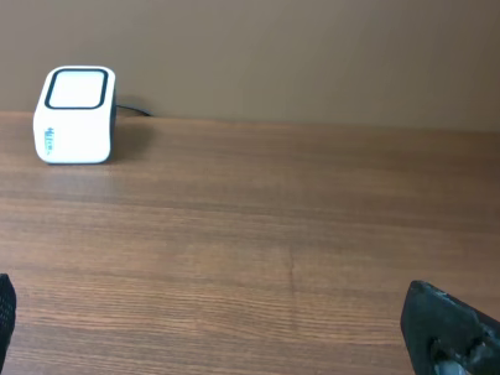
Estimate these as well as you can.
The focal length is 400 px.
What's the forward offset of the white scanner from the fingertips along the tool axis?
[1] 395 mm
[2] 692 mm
1

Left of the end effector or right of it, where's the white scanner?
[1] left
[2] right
1

